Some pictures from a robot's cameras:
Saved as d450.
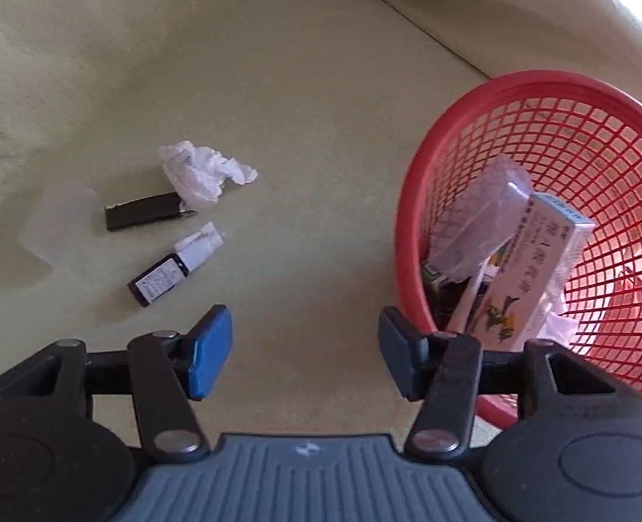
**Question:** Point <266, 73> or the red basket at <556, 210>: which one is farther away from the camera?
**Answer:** point <266, 73>

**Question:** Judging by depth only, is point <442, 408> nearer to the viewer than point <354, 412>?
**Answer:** yep

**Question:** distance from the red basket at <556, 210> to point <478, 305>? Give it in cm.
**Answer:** 8.7 cm

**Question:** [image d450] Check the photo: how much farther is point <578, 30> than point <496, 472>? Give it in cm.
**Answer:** 29.4 cm

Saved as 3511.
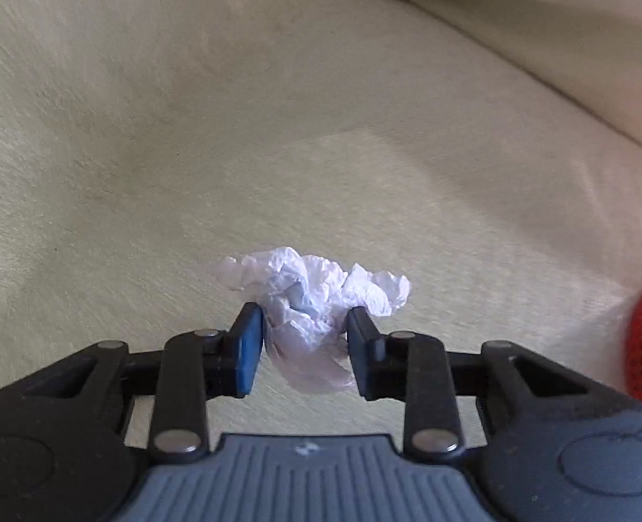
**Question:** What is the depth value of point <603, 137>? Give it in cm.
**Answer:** 34.6 cm

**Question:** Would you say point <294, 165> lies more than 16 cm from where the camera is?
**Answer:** yep

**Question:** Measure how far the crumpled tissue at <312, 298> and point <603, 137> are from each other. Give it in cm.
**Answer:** 36.4 cm

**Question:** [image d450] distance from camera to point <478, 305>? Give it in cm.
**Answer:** 28.6 cm

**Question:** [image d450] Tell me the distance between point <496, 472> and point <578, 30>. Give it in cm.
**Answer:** 46.1 cm

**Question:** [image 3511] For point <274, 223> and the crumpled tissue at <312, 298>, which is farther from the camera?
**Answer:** point <274, 223>

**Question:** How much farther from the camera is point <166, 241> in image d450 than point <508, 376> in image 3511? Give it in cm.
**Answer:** 25.8 cm

